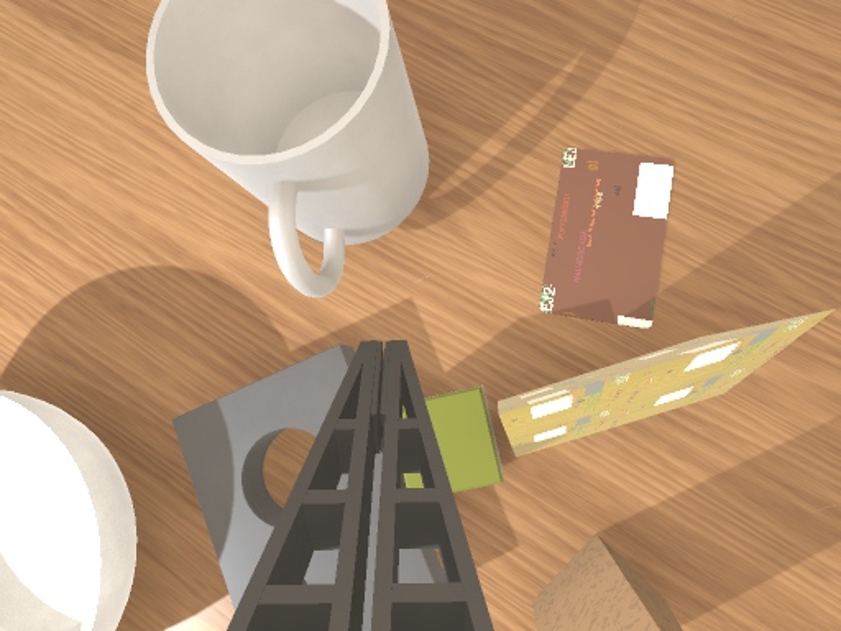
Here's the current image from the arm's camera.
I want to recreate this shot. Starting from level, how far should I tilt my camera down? 79°
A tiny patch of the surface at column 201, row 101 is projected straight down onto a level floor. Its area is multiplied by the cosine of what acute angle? 90°
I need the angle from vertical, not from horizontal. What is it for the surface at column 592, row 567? 0°
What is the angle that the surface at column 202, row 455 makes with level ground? 0°
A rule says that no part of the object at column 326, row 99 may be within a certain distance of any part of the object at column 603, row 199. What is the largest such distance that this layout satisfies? 0.068 m
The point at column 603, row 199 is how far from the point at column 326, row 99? 0.158 m
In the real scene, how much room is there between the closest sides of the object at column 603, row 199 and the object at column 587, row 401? 0.012 m
